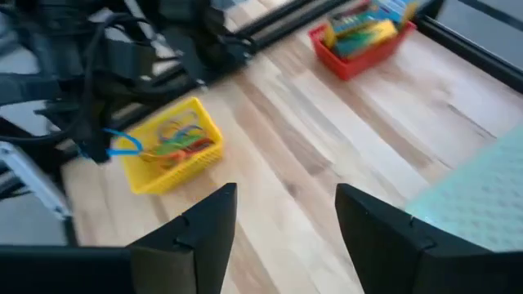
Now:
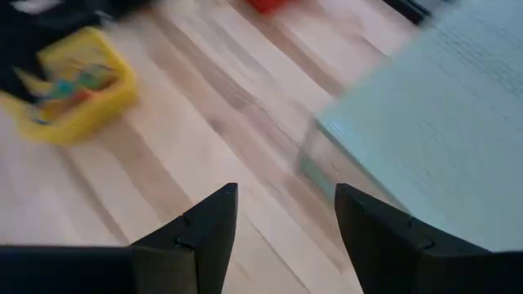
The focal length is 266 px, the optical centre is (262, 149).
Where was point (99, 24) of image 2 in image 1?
[196, 89]
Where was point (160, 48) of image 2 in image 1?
[245, 111]
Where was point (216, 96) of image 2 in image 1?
[293, 159]
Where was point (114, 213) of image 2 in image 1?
hidden
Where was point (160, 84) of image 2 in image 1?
[242, 144]
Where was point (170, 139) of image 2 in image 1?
[247, 198]
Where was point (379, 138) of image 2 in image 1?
[480, 239]
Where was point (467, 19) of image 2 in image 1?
out of view
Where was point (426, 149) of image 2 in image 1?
out of view
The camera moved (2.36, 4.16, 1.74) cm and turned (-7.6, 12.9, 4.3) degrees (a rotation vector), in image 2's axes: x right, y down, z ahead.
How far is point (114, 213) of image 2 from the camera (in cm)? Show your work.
Match in image 1: hidden, so can't triangulate
Depth by eye: about 35.0 cm
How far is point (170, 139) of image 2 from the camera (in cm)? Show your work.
Match in image 1: (247, 198)
Lens distortion: small
Without the rotation = (247, 198) rotated by (7.6, -12.9, -4.3) degrees = (188, 167)
Parallax in y = 167 - 139 = 28 px
Pixels from centre = 167 - 149 = 18 px
Depth = (focal length * move down - pixels from centre * move ahead) / parallax = (266 * 4.16 - 18 * 1.74) / 28 = (1106.56 - 31.32) / 28 = 1075.24 / 28 = 38.4 cm
